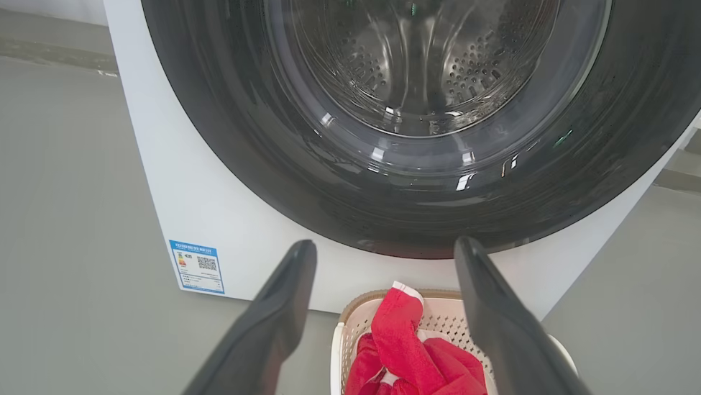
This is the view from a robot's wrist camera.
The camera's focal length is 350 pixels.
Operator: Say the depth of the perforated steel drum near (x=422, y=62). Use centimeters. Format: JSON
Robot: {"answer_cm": 39.8}
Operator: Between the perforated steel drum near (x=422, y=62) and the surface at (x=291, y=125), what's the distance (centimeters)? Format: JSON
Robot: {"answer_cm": 16.3}
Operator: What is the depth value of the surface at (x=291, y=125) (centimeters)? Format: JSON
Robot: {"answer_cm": 39.4}
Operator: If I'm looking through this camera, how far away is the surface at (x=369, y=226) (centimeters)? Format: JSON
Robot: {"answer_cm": 43.0}
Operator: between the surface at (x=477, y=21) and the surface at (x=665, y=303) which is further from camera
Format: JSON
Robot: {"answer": "surface at (x=665, y=303)"}
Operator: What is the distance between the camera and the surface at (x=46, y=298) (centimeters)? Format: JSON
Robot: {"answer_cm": 60.9}
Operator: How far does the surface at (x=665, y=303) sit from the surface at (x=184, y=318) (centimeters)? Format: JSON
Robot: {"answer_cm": 107.2}
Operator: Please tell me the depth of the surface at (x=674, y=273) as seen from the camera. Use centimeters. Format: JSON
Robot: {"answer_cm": 85.1}
